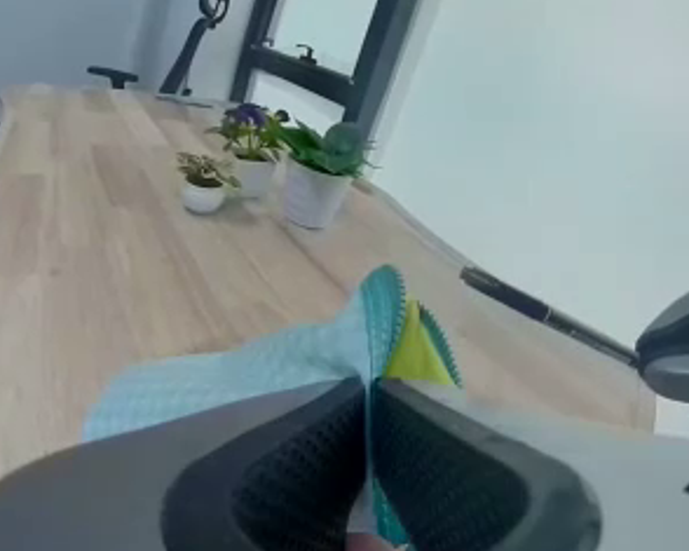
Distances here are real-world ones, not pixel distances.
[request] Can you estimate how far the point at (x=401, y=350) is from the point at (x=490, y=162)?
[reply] About 0.960m, straight-line.
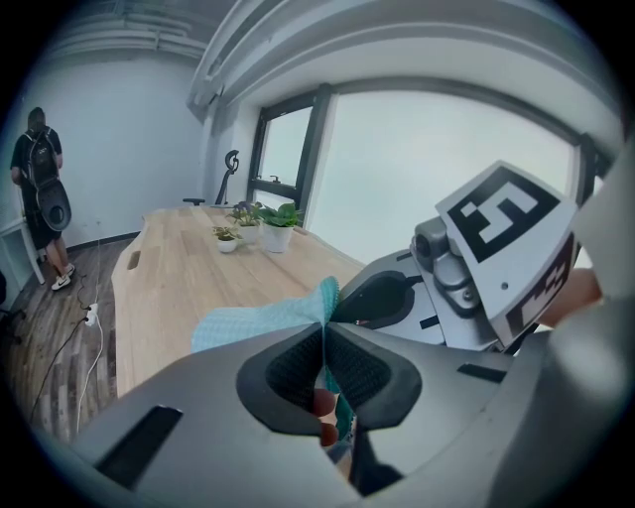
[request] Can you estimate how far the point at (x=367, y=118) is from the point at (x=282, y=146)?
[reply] About 0.868m, straight-line.
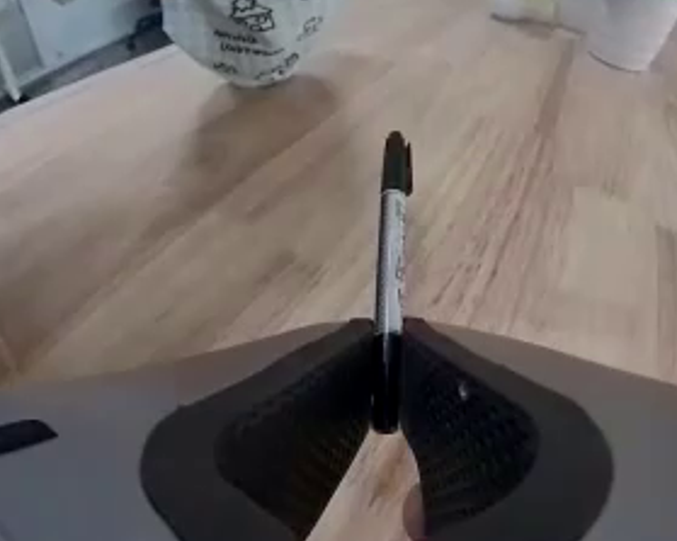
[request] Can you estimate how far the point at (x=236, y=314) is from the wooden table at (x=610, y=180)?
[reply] About 0.235m, straight-line.
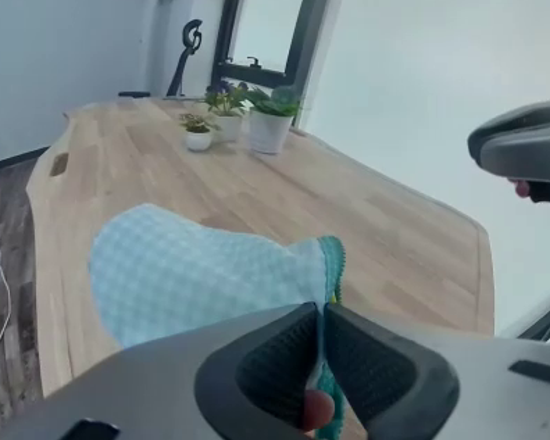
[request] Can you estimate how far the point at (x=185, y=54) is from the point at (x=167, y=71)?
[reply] About 0.732m, straight-line.
